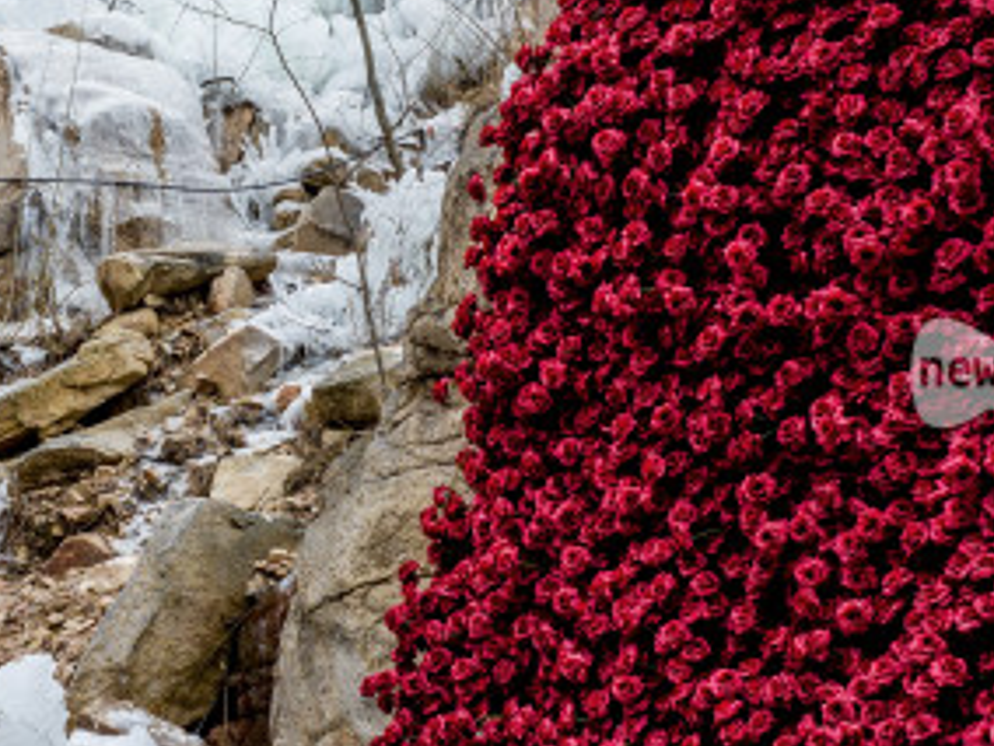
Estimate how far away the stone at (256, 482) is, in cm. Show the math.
Edge pixels: (211, 478), (302, 478)
Physical span ≈ 35.8 cm
Span in the image = 302 − 211 = 91 px
Focal length ≈ 2010 px
Depth = focal length × physical span ÷ span in the image = 2010 × 35.8 ÷ 91 = 790.7 cm
